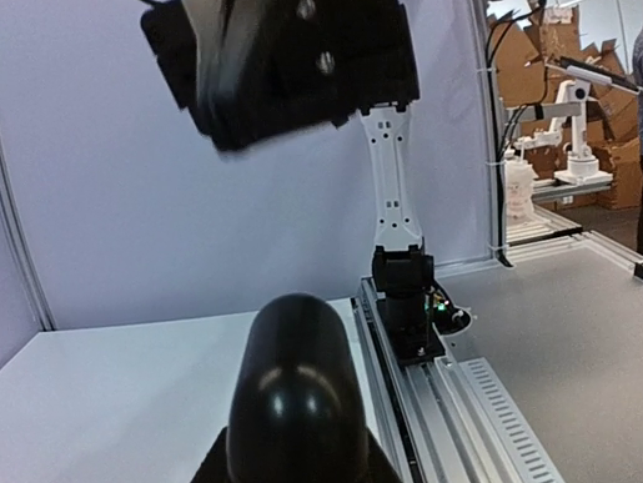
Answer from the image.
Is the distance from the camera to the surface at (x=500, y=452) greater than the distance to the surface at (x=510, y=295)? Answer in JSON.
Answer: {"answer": false}
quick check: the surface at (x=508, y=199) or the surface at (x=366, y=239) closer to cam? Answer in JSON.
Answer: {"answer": "surface at (x=366, y=239)"}
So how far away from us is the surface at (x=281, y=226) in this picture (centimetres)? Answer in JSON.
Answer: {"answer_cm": 81.1}
